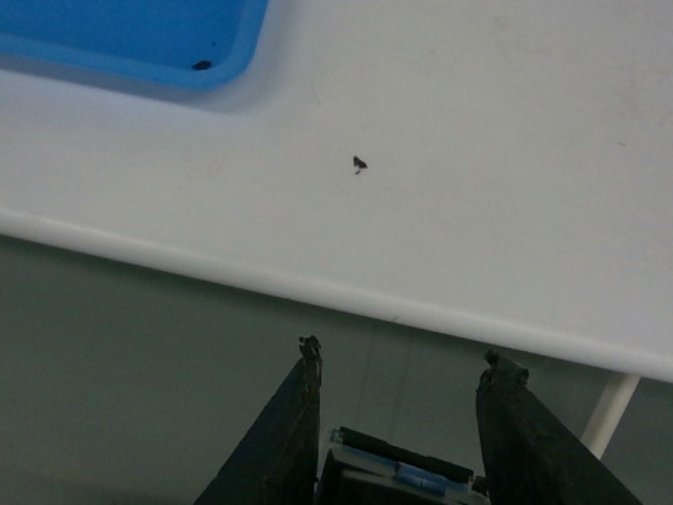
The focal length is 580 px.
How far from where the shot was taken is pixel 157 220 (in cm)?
33.1

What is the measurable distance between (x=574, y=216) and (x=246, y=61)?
0.23 metres

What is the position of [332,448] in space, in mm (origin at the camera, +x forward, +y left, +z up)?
(94, 1, -32)

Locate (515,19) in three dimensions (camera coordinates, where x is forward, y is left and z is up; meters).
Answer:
(0.431, -0.134, 0.175)

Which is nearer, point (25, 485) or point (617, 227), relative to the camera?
point (617, 227)

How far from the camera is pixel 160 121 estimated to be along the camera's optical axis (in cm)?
35.6

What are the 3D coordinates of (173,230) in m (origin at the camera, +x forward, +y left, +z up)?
(0.330, 0.092, 0.012)

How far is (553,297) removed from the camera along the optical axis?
0.35 metres

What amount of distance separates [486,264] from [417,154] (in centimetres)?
8.3

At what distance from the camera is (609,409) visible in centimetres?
83.6

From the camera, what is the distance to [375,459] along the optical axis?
0.308 ft

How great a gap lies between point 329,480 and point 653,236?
35.6 cm

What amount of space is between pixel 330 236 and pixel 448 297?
0.254 feet

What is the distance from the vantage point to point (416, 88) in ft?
1.29

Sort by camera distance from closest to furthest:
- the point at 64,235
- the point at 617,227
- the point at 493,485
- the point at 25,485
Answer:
the point at 493,485 → the point at 64,235 → the point at 617,227 → the point at 25,485

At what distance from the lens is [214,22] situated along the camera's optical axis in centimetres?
38.8

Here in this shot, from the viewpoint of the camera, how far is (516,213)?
36.6 cm

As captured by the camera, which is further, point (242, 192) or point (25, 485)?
point (25, 485)

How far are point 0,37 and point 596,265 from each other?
37.8cm

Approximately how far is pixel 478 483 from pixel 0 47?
352 mm

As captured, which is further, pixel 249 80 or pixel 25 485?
pixel 25 485

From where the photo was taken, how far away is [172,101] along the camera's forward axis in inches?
14.26

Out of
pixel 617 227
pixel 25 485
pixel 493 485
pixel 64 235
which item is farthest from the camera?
pixel 25 485
